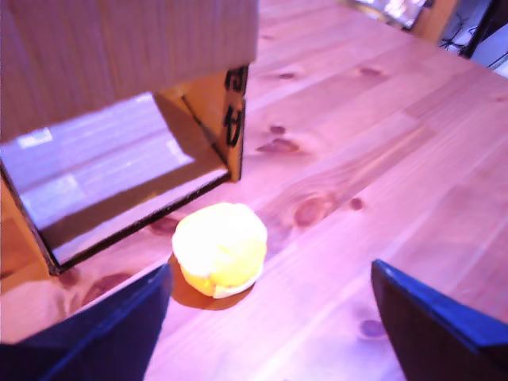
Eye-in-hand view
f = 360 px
If you stretched a string from the footbag at (220,246) straight to the tower at (120,87), how long would it be?

Roughly 0.097 meters.

How wide is the footbag at (220,246), for grasping purposes?

Maybe 0.056 meters.

For this image, determine the depth of the footbag at (220,246).

Approximately 0.203 meters.

